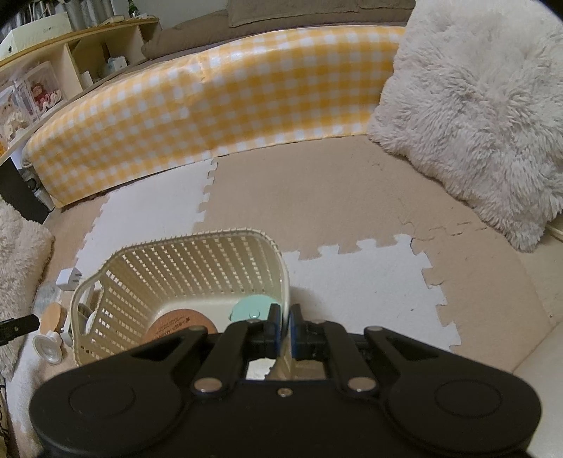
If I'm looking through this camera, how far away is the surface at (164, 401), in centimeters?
4.4 centimeters

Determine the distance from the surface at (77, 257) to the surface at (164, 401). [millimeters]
523 millimeters

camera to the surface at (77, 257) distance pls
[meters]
0.395 meters

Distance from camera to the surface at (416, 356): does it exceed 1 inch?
yes

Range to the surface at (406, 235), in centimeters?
30.5 centimeters

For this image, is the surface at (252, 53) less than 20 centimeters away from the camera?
no

